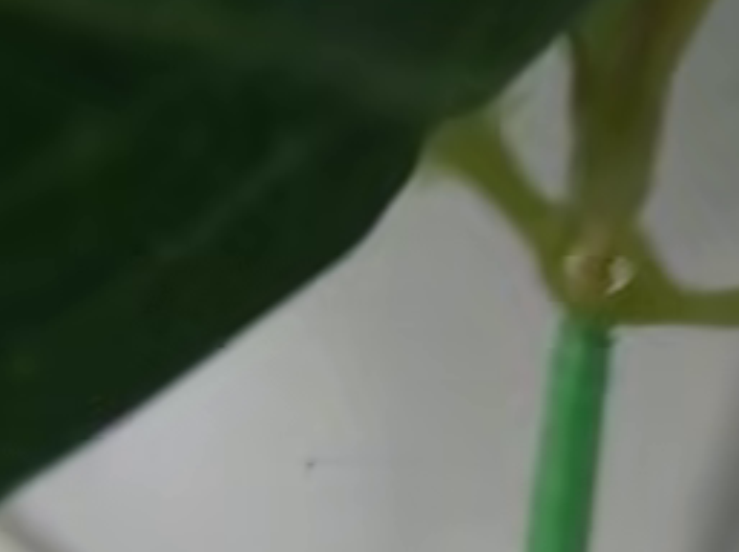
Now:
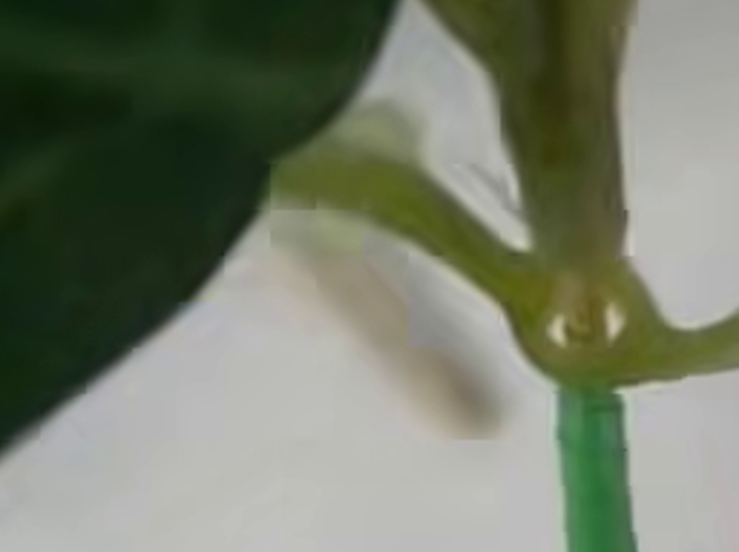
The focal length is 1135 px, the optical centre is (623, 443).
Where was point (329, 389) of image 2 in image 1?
out of view
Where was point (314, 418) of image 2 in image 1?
out of view
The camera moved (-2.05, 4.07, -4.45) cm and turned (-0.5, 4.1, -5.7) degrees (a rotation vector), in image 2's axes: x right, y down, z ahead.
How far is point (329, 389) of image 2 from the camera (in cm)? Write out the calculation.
Match in image 1: out of view, so can't triangulate
Estimated depth ≈ 15.8 cm
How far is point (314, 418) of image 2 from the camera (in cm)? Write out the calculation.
Match in image 1: out of view, so can't triangulate
Estimated depth ≈ 16.1 cm
